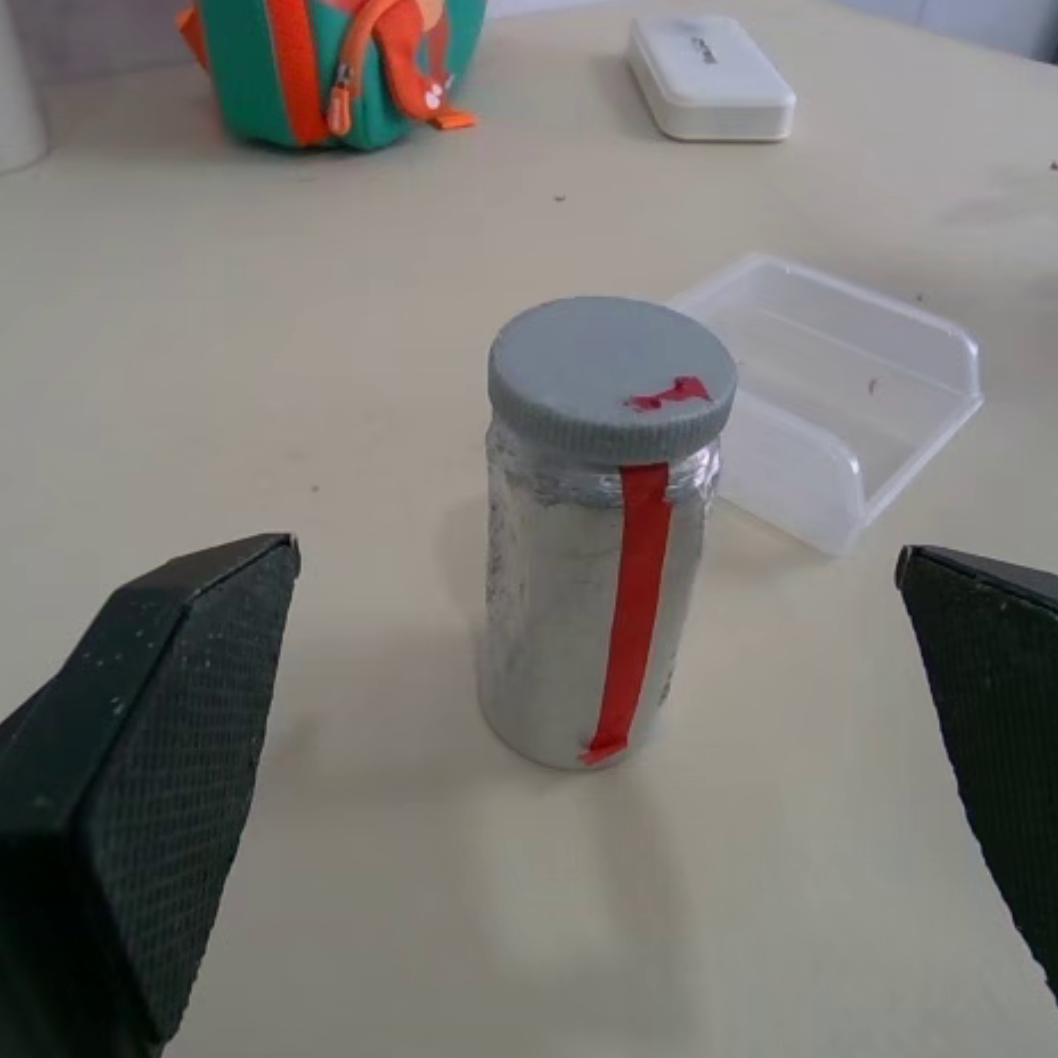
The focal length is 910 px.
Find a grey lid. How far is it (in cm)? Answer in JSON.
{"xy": [575, 363], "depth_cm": 17.7}
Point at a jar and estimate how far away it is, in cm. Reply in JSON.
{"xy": [612, 391], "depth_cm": 17.1}
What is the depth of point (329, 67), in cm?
48.3
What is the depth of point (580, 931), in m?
0.194
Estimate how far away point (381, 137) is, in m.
0.520
